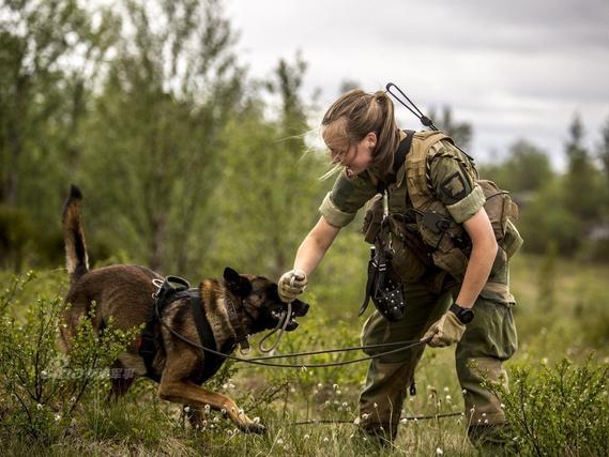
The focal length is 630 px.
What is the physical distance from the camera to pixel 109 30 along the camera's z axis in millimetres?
17617

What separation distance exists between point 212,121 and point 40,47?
5615 mm

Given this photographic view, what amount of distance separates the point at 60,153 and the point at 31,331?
21306 mm

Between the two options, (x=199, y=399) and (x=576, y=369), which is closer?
(x=199, y=399)

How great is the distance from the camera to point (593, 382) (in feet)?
13.6

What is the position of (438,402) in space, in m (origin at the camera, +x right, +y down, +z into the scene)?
(1.02, 1.33, 4.84)

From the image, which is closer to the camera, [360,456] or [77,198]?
[360,456]

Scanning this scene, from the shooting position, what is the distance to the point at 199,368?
431 cm

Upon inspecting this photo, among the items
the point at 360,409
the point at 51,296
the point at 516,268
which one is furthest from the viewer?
the point at 516,268

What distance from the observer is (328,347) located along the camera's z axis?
6.11 m

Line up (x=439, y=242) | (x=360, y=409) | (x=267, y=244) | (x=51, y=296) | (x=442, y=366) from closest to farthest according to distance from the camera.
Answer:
(x=439, y=242)
(x=360, y=409)
(x=51, y=296)
(x=442, y=366)
(x=267, y=244)

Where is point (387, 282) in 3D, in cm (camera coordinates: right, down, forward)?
(55, 35, 415)

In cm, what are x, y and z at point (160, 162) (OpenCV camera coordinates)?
(-399, -184, 1755)

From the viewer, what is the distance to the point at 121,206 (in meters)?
18.4

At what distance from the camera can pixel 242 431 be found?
396 centimetres

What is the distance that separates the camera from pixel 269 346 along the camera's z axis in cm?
655

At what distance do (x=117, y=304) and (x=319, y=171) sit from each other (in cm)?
1396

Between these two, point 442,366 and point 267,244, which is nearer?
point 442,366

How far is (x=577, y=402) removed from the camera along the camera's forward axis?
396cm

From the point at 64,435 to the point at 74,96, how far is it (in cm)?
1994

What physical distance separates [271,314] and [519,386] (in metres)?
1.71

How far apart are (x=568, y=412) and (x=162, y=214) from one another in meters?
15.1

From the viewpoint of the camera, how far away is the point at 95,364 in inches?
160
